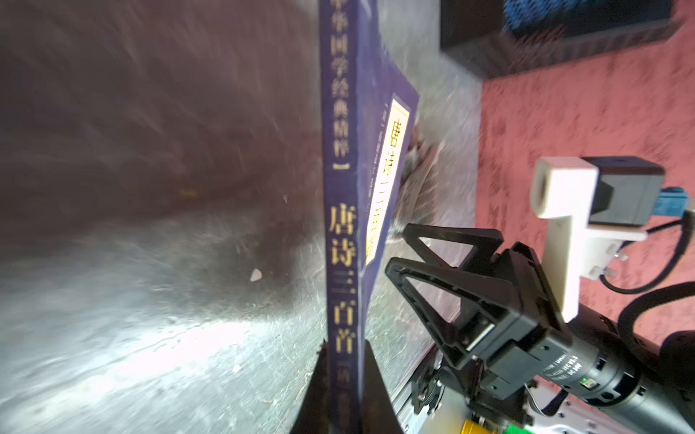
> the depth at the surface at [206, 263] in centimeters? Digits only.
16
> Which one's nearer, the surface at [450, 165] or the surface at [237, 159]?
surface at [237, 159]
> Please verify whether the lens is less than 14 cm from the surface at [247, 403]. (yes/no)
no
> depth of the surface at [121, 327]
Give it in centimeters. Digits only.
13
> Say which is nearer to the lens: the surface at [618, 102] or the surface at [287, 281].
surface at [287, 281]
